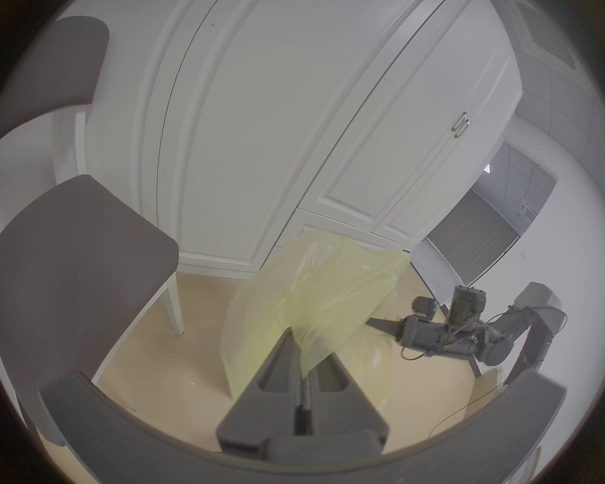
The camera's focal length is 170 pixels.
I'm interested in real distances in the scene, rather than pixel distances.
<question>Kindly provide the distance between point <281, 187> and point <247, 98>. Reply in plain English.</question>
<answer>My estimate is 24.0 centimeters.</answer>
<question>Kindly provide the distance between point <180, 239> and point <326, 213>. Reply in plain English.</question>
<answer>My estimate is 50.4 centimeters.</answer>
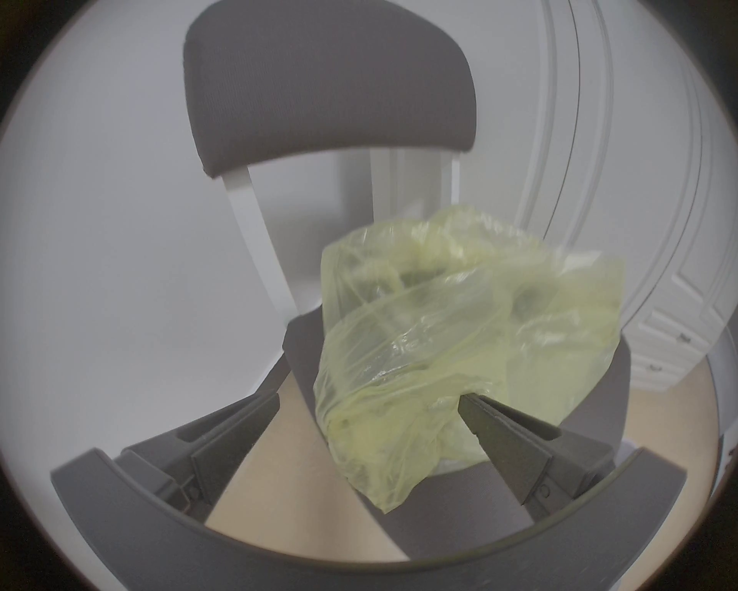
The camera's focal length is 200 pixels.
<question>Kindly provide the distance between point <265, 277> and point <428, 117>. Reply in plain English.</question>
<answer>My estimate is 28.3 centimeters.</answer>
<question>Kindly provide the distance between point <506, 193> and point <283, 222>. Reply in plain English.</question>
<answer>My estimate is 53.9 centimeters.</answer>
